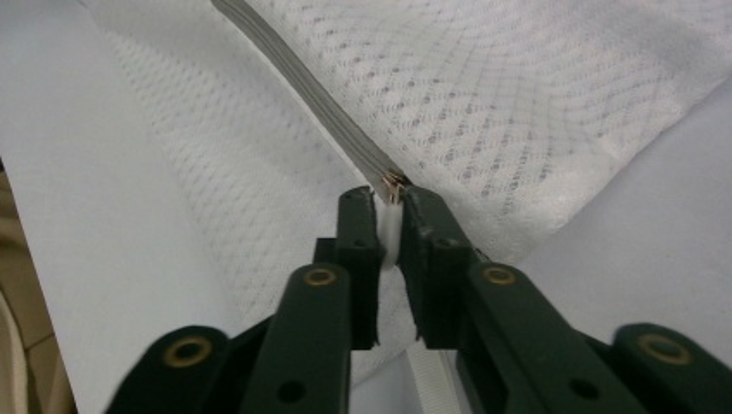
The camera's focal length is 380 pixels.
- Depth-wise, how much farther is the spot at pixel <63, 131> than the spot at pixel <634, 90>?
- roughly 3.2 inches
- What distance is the spot at pixel <689, 319> from the camera at?
- roughly 4.0 inches
- Find out if the spot at pixel <463, 271> is farther than 4 inches from the camera
True or false?
- false
- how far away is the spot at pixel <534, 190> from the camera in this shot
- roughly 4.0 inches
